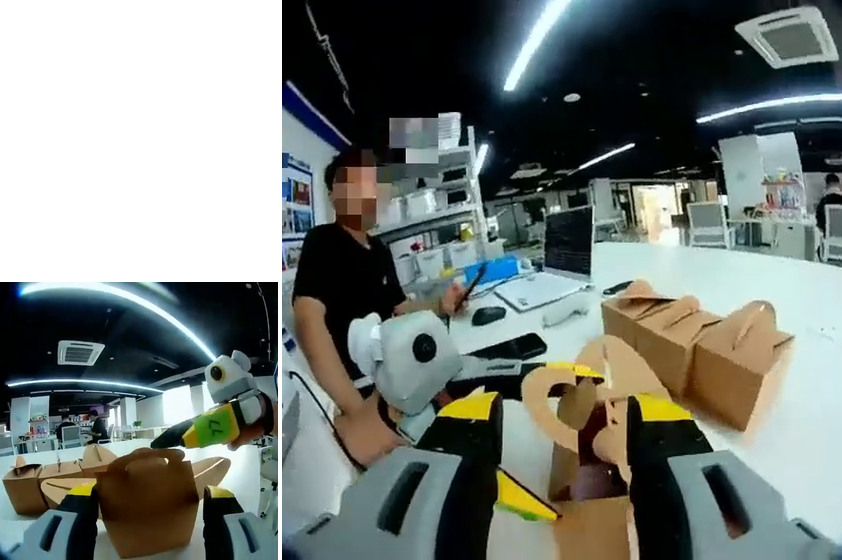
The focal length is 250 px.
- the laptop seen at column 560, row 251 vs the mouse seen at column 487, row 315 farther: The laptop.
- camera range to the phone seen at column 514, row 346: 18.2 inches.
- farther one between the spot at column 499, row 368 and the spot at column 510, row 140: The spot at column 510, row 140.
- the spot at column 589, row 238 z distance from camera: 29.7 inches.
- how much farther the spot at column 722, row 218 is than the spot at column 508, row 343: 68.4 inches.
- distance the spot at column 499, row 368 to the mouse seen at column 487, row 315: 18.1 inches.
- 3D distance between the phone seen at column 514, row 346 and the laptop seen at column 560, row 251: 20.7 inches.
